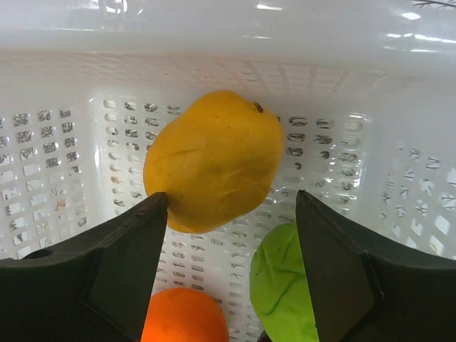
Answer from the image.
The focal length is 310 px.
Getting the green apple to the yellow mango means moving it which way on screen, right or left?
left
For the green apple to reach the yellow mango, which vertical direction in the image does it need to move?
up
